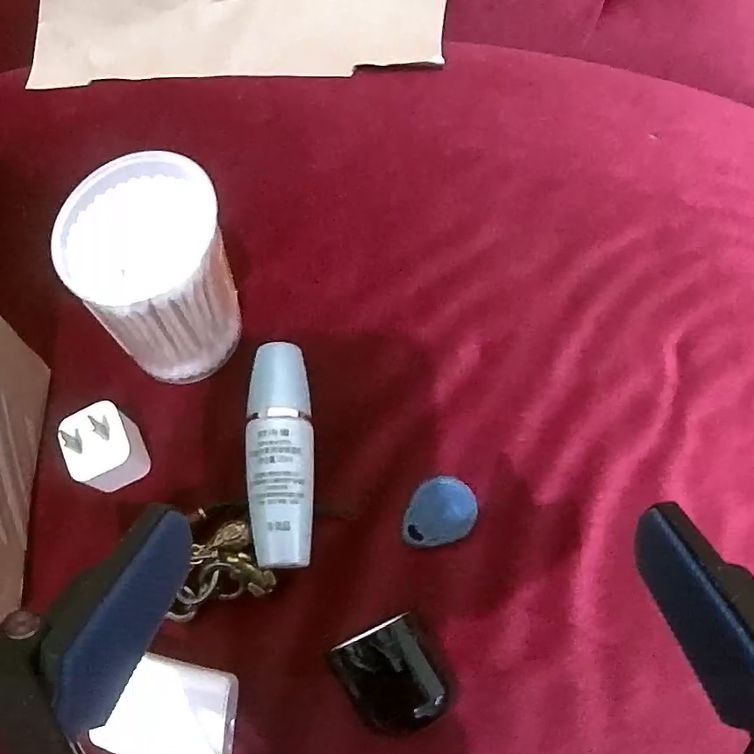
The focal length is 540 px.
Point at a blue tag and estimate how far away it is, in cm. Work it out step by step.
Location: (442, 511)
Edge pixels: (403, 512), (478, 512)
Size in pixels = 478 - 403 = 75 px
True size ~ 3.0 cm
Depth = focal length * true size / size in pixels = 540 * 3.0 / 75 = 21.6 cm
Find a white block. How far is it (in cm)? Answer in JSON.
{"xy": [174, 717], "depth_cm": 13.8}
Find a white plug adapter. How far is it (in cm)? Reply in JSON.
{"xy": [104, 450], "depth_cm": 17.3}
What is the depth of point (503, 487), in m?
0.22
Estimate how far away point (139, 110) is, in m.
0.28
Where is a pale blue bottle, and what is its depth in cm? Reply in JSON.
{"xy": [280, 454], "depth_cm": 18.8}
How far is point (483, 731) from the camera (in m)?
0.17
